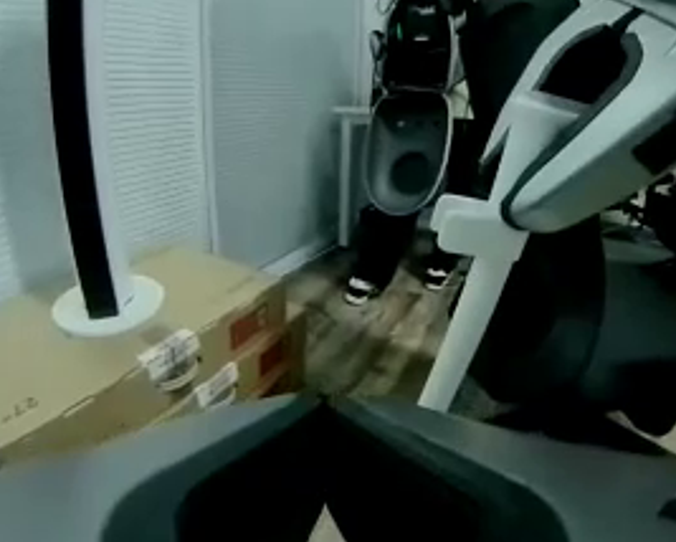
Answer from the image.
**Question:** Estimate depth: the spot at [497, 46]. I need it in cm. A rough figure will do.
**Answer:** About 45 centimetres.

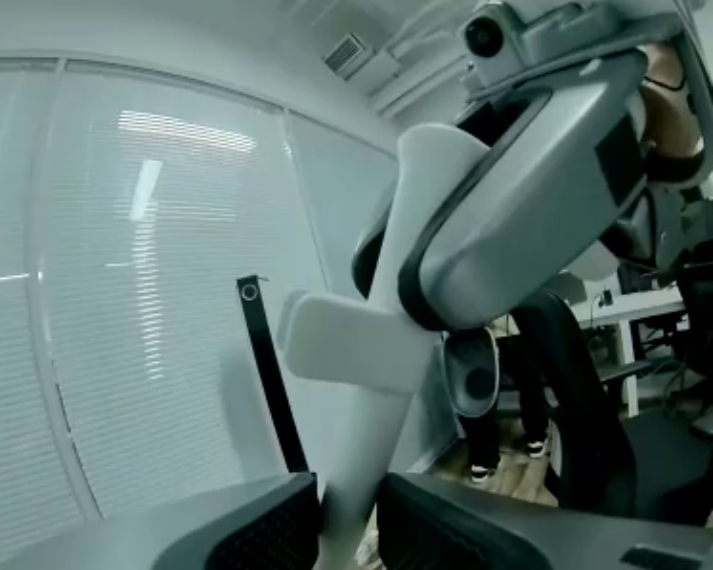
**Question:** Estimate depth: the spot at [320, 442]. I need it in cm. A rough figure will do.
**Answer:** About 114 centimetres.

